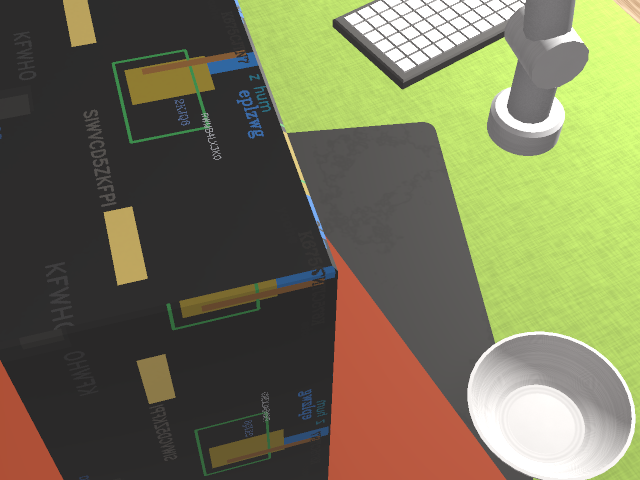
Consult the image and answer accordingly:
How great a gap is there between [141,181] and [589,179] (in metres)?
0.83

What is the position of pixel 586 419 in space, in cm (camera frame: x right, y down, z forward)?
(22.3, 15.0, 76.7)

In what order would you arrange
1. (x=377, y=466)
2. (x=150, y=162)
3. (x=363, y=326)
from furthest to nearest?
(x=363, y=326) > (x=377, y=466) > (x=150, y=162)

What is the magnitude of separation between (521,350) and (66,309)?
2.209 feet

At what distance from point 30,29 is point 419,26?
90.4 centimetres

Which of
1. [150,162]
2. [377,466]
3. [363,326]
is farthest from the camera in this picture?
[363,326]

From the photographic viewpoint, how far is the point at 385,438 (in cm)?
44.5

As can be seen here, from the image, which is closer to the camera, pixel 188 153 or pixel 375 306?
pixel 188 153

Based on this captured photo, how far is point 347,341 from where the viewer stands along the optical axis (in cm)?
47.7

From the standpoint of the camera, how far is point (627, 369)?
804mm

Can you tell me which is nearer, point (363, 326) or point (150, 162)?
point (150, 162)

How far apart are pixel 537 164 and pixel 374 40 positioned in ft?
0.78

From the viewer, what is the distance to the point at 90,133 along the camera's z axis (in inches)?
6.78

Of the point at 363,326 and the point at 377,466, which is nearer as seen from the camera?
the point at 377,466

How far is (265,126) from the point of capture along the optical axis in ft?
0.57

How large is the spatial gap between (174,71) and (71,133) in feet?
0.08

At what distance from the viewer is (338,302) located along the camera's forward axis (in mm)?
492

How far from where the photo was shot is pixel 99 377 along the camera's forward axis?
159mm

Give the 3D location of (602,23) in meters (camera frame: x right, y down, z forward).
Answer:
(0.334, -0.256, 1.087)

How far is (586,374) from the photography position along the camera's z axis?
0.78 metres

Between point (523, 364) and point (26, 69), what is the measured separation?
66.2 centimetres

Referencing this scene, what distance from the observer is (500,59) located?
1046 millimetres

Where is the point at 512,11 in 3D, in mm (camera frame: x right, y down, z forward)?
(225, -267, 1072)
